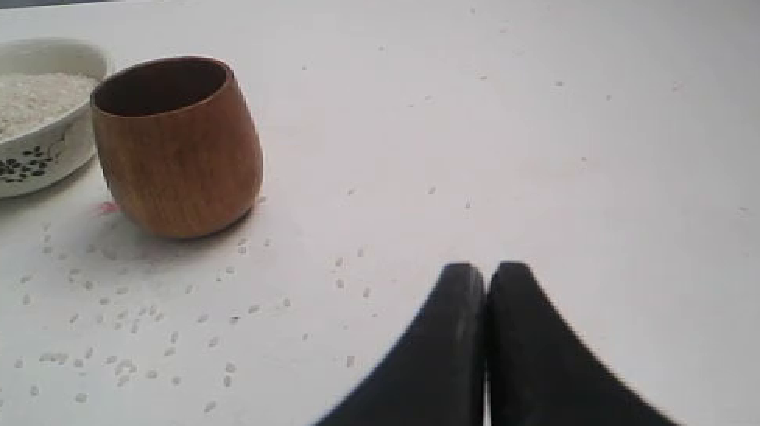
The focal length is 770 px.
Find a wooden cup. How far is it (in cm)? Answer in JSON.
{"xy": [176, 146], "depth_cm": 34.6}
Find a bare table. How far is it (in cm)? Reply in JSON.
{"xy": [678, 167], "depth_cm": 43.6}
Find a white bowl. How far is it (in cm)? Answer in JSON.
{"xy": [31, 111], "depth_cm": 43.1}
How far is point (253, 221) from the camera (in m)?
0.412
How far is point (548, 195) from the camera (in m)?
0.420
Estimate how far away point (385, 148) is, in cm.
46.5
